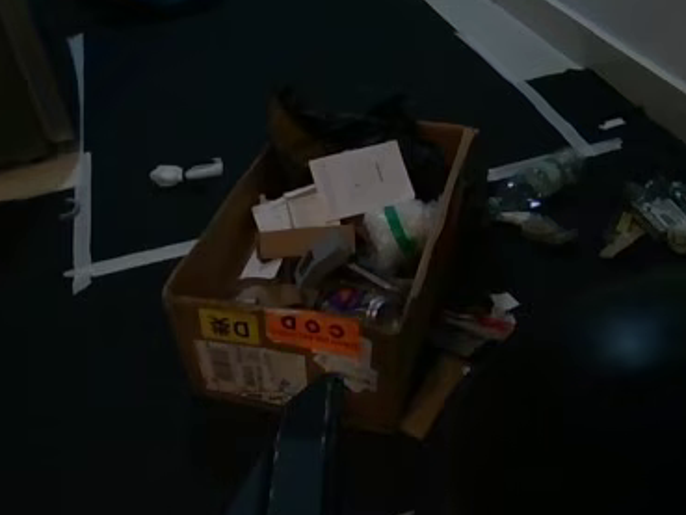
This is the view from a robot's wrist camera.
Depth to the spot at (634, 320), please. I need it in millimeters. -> It's roughly 85 mm from the lens.
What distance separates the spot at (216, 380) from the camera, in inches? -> 39.1 in or so.
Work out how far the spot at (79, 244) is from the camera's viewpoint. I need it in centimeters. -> About 131.9 cm.
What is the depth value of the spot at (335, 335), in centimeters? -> 88.1 cm or so.
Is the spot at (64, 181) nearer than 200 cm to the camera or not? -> Yes.
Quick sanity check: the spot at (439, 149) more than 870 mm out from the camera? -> Yes.
